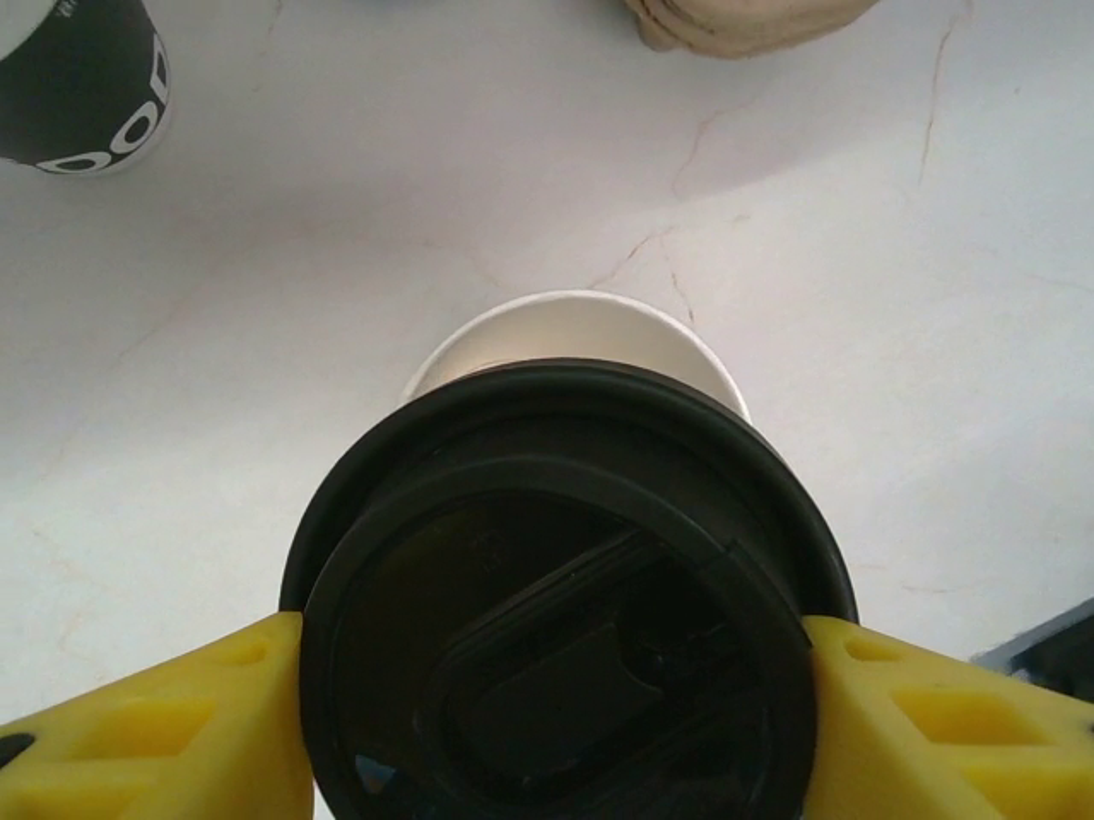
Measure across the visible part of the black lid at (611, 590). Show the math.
Physical span ≈ 8.2 cm
Edges: (282, 592), (848, 589)
Apparent span = √((848 − 282)² + (592 − 589)²) = 566 px
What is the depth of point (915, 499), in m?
0.296
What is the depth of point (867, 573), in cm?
29.2
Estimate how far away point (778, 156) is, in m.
0.275
